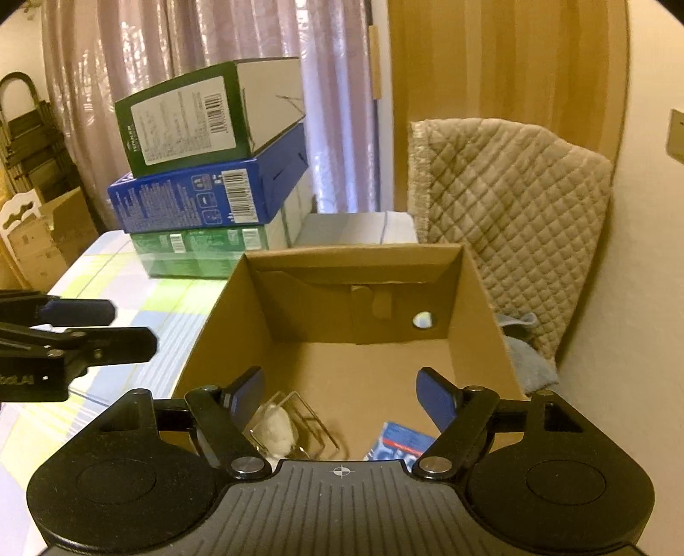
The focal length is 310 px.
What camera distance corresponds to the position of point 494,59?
1.249 feet

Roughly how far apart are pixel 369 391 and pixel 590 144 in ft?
2.051

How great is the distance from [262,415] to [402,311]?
0.172 metres

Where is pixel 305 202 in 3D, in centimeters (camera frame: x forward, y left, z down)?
(57.8, 6.5, -17.3)

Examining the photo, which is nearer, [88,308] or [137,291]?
[88,308]

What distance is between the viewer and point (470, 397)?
0.090 m

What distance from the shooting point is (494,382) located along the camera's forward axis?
0.199 meters

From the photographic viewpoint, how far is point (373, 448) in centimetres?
23.9

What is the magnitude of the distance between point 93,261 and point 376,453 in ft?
2.393

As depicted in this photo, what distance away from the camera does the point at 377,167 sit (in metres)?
1.301

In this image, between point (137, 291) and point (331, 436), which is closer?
point (331, 436)

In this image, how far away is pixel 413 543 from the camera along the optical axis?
1.48 inches

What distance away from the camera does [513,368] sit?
0.560 ft

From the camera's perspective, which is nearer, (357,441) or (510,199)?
(357,441)

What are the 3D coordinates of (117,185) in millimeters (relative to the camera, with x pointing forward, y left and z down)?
(384, 343, -169)

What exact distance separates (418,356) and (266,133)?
0.336 metres

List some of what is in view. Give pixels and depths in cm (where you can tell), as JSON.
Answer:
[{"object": "wire rack", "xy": [314, 421]}, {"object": "blue-and-white packet", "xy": [397, 445], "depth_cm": 23.7}]

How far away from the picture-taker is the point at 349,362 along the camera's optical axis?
34.5cm
